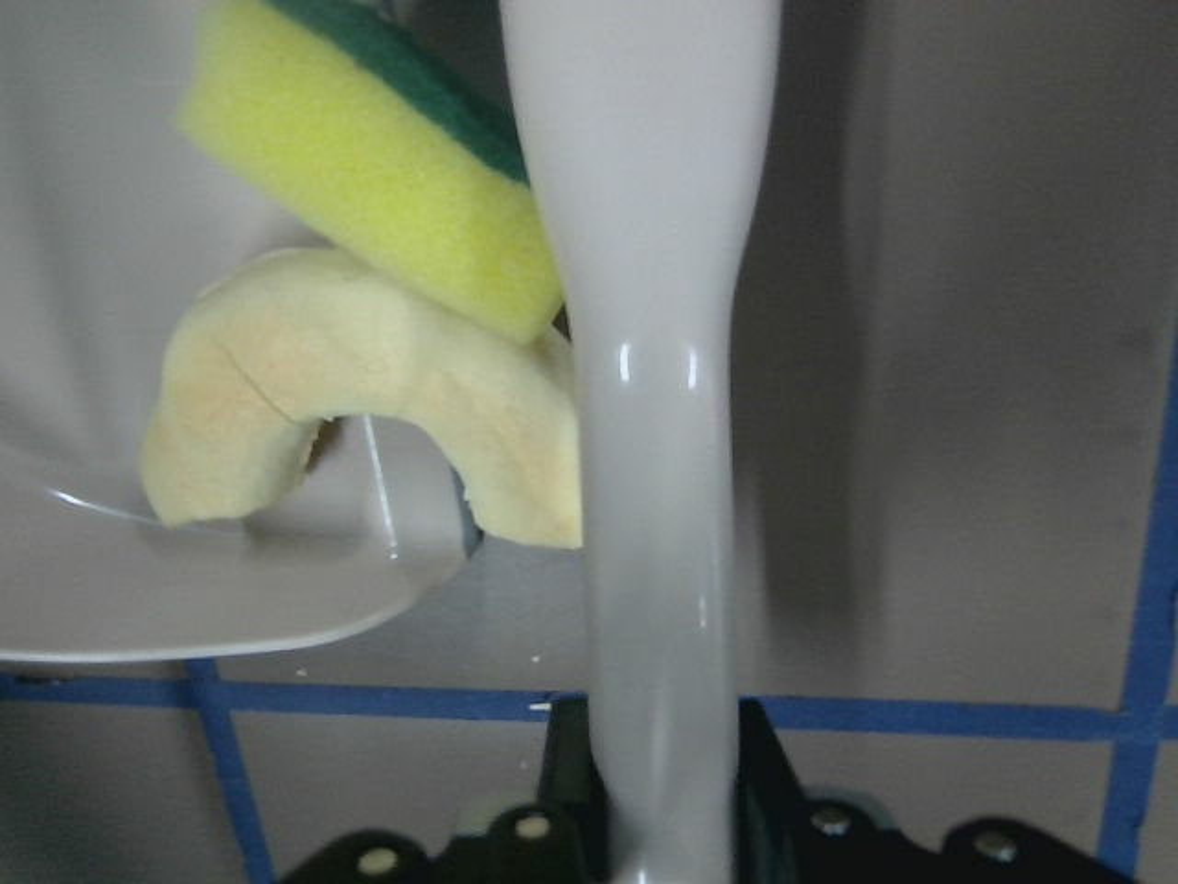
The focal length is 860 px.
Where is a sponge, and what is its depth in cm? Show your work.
Location: (317, 100)
Opposite edges: (328, 236), (445, 71)
Size in the image = √((445 - 328)² + (236 - 71)²) = 202 px
Physical size ≈ 3.6 cm
Distance = focal length × physical size / size in the image = 860 × 3.6 / 202 = 15.3 cm
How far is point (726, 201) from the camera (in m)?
0.12
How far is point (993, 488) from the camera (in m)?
0.18
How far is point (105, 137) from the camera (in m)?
0.18
